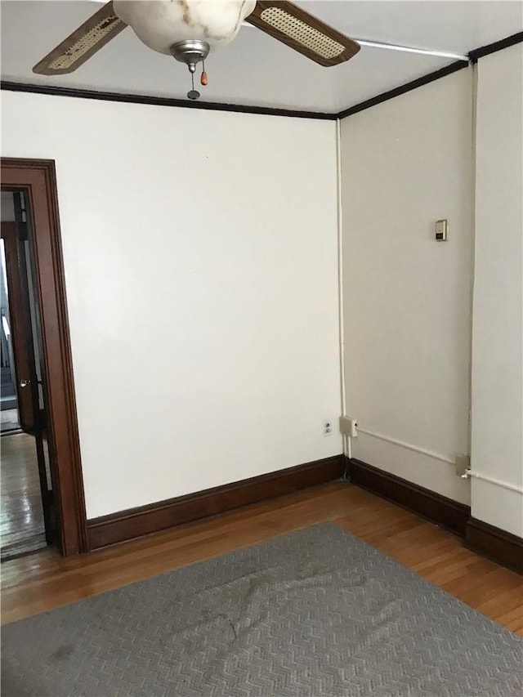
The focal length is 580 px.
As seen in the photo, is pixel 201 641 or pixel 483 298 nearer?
pixel 201 641

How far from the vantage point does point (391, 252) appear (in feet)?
11.5

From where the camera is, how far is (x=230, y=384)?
3572 mm

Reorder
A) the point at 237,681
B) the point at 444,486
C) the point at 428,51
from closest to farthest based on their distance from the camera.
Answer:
the point at 237,681 < the point at 428,51 < the point at 444,486

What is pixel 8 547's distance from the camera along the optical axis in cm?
331

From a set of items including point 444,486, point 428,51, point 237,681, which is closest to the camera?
point 237,681

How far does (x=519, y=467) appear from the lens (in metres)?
2.78

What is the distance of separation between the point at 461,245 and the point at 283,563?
1891mm

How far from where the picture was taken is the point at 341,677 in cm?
217

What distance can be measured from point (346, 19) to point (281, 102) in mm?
1180

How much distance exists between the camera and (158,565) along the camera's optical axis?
3041 millimetres

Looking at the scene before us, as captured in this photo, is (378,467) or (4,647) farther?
(378,467)

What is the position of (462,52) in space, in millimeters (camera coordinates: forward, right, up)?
(2762, 958, 1407)

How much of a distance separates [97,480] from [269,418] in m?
1.13

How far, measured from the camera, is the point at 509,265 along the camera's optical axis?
2.71 metres

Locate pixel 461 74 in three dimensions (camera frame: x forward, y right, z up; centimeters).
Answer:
(291, 100, 137)

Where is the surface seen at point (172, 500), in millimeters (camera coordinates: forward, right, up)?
(3447, -531, -903)

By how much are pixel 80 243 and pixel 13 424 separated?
3.91m

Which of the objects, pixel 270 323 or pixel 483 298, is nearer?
pixel 483 298

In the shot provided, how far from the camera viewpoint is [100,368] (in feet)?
10.4

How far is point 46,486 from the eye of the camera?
3336 mm

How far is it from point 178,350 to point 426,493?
1677mm

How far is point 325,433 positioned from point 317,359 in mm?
529
